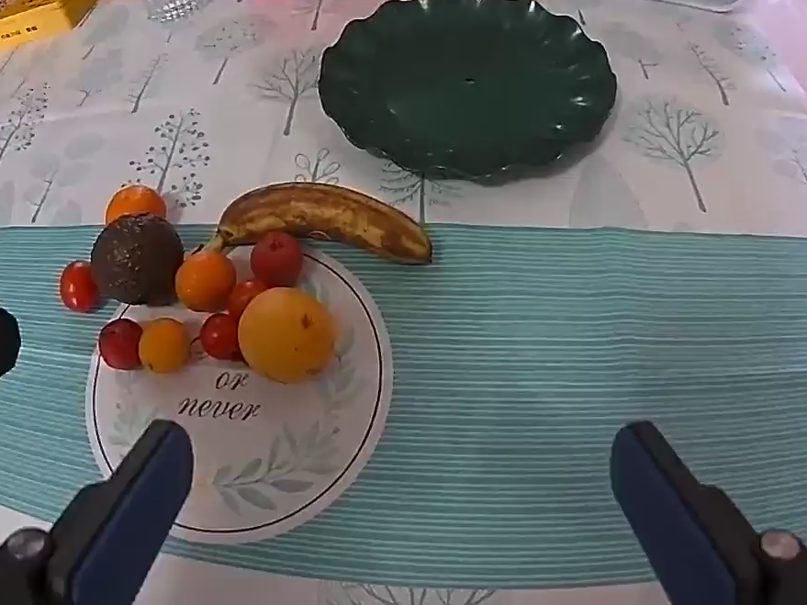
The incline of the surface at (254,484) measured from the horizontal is 3°.
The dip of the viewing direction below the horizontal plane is 61°.
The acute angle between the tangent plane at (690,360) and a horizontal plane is 0°.
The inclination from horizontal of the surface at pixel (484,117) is 2°.
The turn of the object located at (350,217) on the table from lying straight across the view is 9°.
